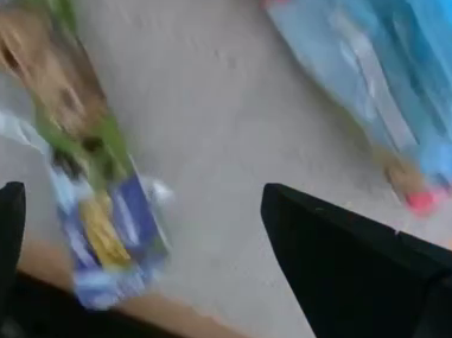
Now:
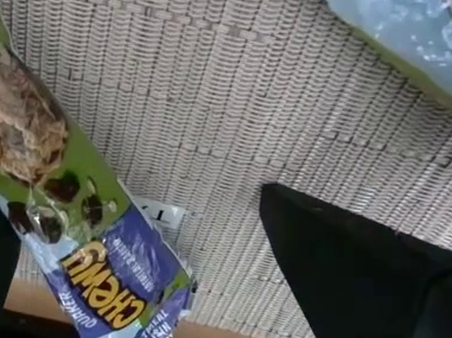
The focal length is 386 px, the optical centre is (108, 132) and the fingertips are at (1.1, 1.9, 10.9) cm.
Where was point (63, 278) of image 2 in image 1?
[75, 213]
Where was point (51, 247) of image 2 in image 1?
[73, 186]
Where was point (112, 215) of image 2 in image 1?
[120, 177]
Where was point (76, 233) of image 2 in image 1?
[94, 182]
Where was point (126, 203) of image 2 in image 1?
[132, 172]
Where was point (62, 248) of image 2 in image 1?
[81, 189]
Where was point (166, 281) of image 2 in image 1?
[148, 244]
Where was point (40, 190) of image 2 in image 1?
[79, 142]
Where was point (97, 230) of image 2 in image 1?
[107, 188]
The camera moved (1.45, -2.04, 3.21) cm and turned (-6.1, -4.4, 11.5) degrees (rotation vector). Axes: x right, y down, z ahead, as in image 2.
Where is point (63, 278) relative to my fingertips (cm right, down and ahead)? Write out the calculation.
Same point in image 1: (75, 213)
Lens distortion: small
Without the rotation = (75, 213) rotated by (6.1, 4.4, -11.5) degrees = (117, 173)
Shift in y = 173 - 278 = -105 px
Pixels from centre = 173 - 132 = 41 px
Depth = (focal length × move down - pixels from centre × move ahead) / shift = (386 × (-2.04) - 41 × 3.21) / (-105) = (-787.44 - 131.61) / (-105) = -919.05 / (-105) = 8.8 cm
Right of the camera = (x - centre x) × depth / focal length = (63 - 108) × 8.8 / 386 = -1.0 cm
Down from the camera = (y - centre y) × depth / focal length = (278 - 132) × 8.8 / 386 = 3.3 cm
Offset = (right, down, depth) - fingertips = (-1.0, 3.3, 8.8) - (1.1, 1.9, 10.9) = (-2.1, 1.4, -2.1) cm
Is that point where the fingertips would close? maybe
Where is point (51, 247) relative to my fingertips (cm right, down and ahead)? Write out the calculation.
Same point in image 1: (73, 186)
Lens distortion: small
Without the rotation = (73, 186) rotated by (6.1, 4.4, -11.5) degrees = (110, 148)
Shift in y = 148 - 247 = -99 px
Pixels from centre = 148 - 132 = 16 px
Depth = (focal length × move down - pixels from centre × move ahead) / shift = (386 × (-2.04) - 16 × 3.21) / (-99) = (-787.44 - 51.36) / (-99) = -838.8 / (-99) = 8.5 cm
Right of the camera = (x - centre x) × depth / focal length = (51 - 108) × 8.5 / 386 = -1.3 cm
Down from the camera = (y - centre y) × depth / focal length = (247 - 132) × 8.5 / 386 = 2.5 cm
Offset = (right, down, depth) - fingertips = (-1.3, 2.5, 8.5) - (1.1, 1.9, 10.9) = (-2.4, 0.6, -2.4) cm
Is that point where the fingertips would close? maybe
